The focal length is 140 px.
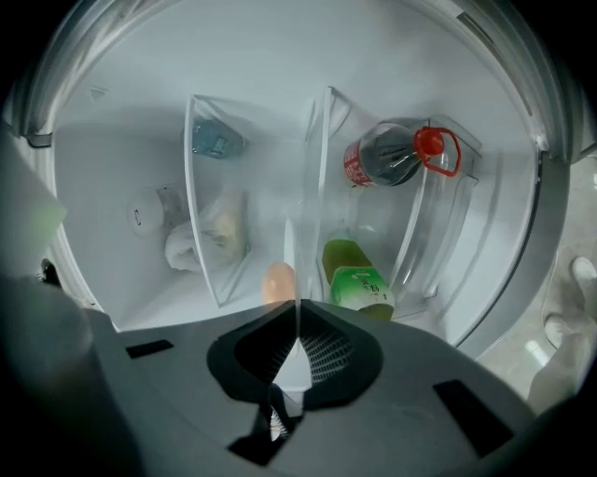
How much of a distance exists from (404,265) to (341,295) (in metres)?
0.139

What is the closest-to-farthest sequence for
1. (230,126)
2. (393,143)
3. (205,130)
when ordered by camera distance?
(393,143) → (205,130) → (230,126)

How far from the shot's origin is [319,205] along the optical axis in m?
0.189

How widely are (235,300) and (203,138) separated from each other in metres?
0.355

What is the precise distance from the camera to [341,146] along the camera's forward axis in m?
0.359

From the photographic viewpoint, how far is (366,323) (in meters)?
0.070

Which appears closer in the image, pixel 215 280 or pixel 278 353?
pixel 278 353

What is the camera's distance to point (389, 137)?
0.159m

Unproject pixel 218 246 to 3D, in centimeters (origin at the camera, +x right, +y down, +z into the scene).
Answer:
(-24.2, 2.9, 39.0)

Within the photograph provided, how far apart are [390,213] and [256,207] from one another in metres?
0.459

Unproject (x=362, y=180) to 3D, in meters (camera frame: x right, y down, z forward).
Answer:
(0.119, -0.106, 0.242)

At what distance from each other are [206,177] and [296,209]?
32.2cm

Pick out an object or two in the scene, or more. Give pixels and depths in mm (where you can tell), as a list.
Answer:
- white bag [207, 235]: 364 mm
- plate [289, 247]
- egg [278, 279]: 145 mm

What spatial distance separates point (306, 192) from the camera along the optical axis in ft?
1.442

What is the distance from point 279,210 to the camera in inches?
18.51

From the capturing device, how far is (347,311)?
8.8 centimetres

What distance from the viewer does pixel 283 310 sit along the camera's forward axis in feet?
0.299

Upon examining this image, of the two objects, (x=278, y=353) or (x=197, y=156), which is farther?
(x=197, y=156)
